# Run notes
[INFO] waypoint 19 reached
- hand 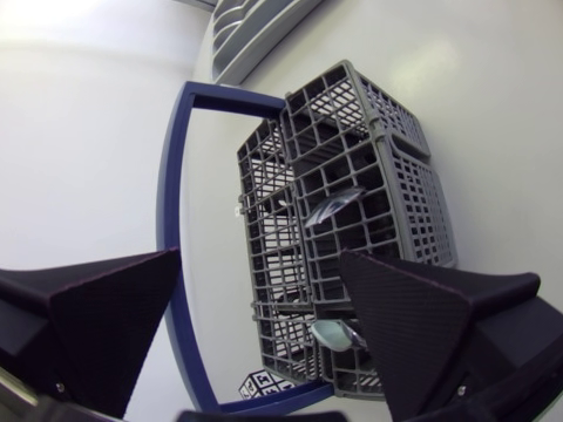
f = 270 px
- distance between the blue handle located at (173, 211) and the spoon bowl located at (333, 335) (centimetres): 11
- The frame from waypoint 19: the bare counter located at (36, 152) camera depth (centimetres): 47
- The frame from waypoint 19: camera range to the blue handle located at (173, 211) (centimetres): 12
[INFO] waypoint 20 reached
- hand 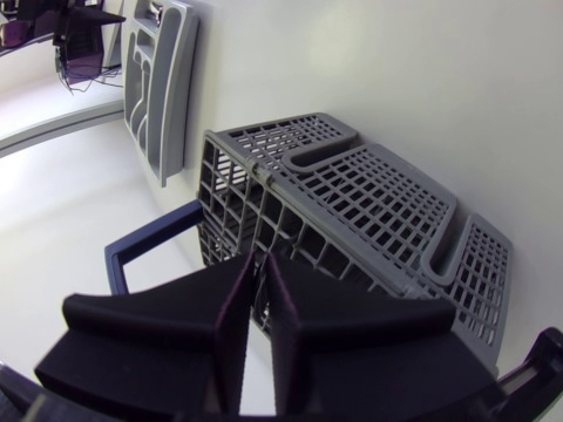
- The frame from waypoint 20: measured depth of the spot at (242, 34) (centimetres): 26
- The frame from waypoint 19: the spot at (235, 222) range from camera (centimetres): 50
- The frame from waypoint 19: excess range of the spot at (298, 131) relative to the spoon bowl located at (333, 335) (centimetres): 5
